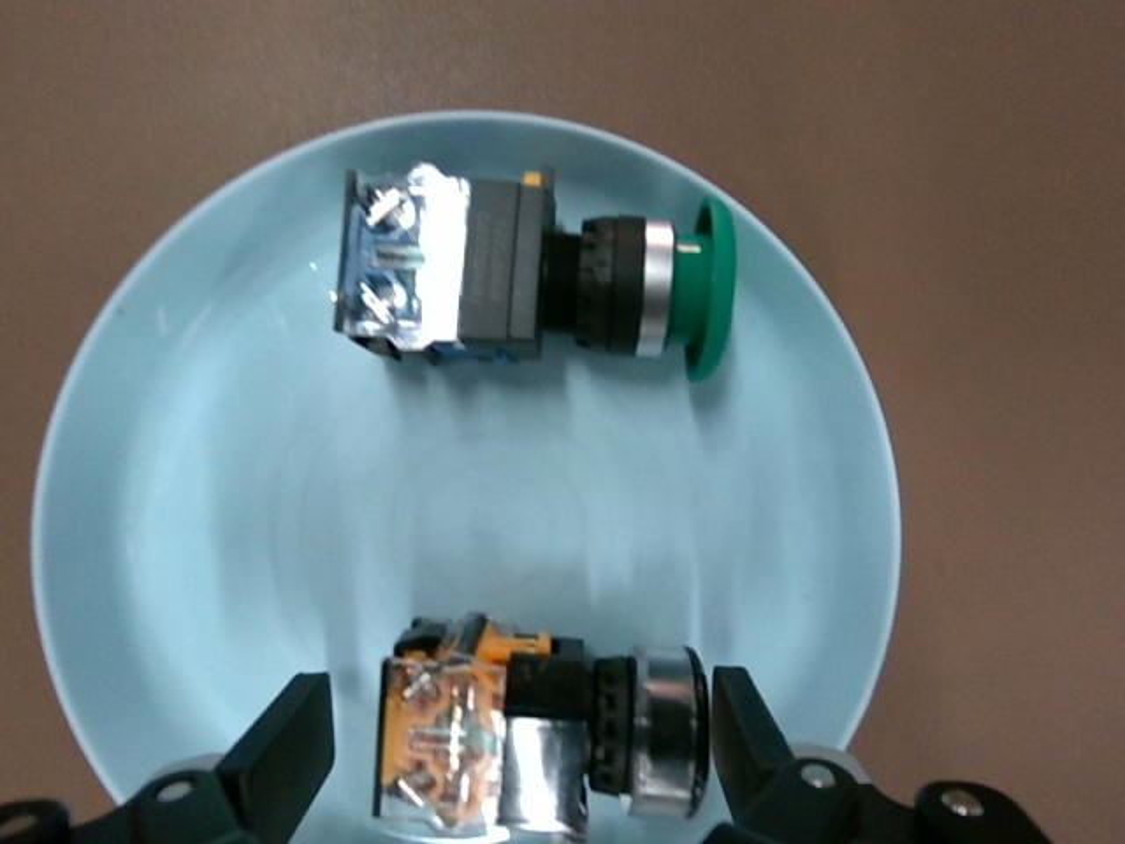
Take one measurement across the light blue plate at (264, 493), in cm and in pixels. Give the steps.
True size ≈ 17.9 cm
Edge pixels: (34, 550), (869, 381)
Size in the image = sqrt((869 - 34)^2 + (550 - 381)^2) = 852 px
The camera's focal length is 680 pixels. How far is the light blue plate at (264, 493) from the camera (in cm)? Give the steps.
Depth = focal length * true size / size in the image = 680 * 17.9 / 852 = 14.3 cm
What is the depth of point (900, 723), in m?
0.168
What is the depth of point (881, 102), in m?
0.166
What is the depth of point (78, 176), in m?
0.158
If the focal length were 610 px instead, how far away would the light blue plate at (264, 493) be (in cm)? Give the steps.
Depth = focal length * true size / size in the image = 610 * 17.9 / 852 = 12.8 cm
